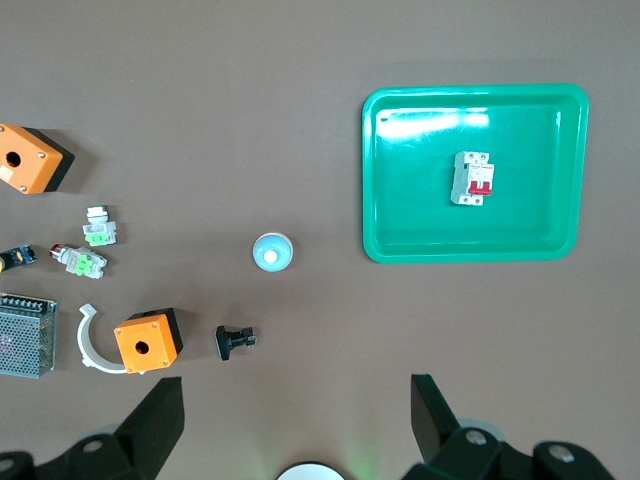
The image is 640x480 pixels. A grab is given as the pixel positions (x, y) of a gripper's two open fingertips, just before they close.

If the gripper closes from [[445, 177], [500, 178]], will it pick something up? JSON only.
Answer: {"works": true}

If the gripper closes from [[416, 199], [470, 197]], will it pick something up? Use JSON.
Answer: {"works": false, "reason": "finger_hits_object"}

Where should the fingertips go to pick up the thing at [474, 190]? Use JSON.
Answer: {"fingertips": [[448, 185], [497, 173]]}

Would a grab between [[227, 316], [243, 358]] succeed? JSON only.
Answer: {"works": false, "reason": "slips"}

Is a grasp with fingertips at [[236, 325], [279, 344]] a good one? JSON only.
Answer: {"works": false, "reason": "slips"}

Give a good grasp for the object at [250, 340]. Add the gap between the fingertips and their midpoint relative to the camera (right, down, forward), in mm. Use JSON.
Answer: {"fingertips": [[214, 327], [256, 347]], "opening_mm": 80, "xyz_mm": [-147, 163, 657]}

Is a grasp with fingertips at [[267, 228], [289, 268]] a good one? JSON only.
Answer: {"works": true}

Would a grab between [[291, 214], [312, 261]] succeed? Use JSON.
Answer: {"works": false, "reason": "misses"}

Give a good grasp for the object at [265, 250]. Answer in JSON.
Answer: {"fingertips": [[252, 236], [295, 263]]}

